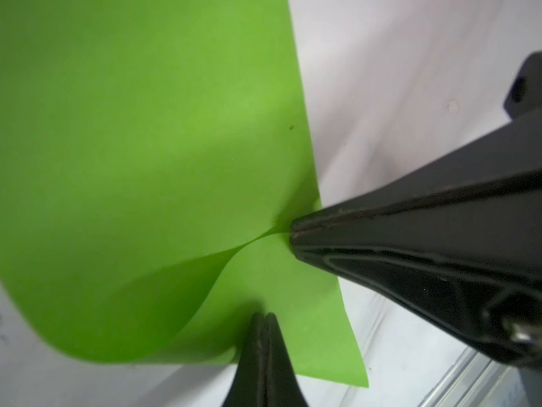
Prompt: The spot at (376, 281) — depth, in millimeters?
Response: That's 85 millimeters.

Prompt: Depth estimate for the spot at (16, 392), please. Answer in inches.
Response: About 2.6 inches from the camera.

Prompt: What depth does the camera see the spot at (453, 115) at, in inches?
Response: The spot at (453, 115) sits about 5.0 inches away.

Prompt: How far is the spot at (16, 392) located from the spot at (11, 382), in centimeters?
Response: Straight line: 0.4 centimeters.

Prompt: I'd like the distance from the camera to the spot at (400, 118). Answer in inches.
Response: About 4.4 inches.

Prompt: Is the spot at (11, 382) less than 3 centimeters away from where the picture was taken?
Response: No

